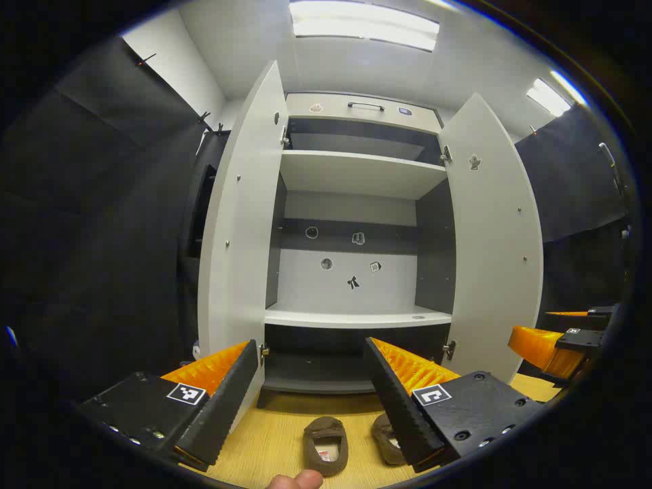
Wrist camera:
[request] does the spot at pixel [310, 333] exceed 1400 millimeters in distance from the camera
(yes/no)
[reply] no
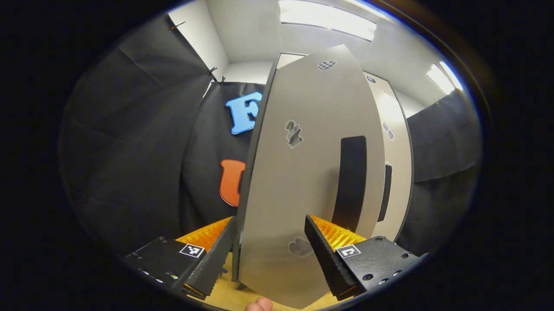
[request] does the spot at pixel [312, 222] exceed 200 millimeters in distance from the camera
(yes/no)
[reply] no
